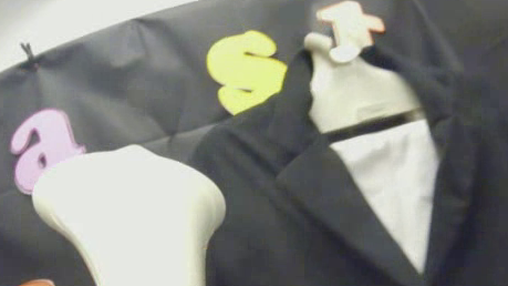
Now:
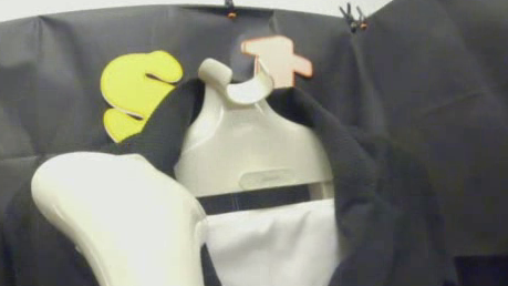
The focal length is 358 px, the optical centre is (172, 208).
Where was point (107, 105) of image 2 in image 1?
[219, 84]
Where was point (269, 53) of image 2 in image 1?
[342, 17]
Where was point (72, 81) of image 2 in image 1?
[182, 69]
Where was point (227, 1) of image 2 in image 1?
out of view
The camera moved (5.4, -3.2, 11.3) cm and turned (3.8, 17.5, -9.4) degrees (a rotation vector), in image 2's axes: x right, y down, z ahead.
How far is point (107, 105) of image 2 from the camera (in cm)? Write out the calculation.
Same point in image 1: (219, 84)
Lens distortion: too large to triangulate
Estimated depth ~ 70.6 cm
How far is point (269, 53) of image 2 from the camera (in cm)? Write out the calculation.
Same point in image 1: (342, 17)
Lens distortion: too large to triangulate
Estimated depth ~ 76.2 cm
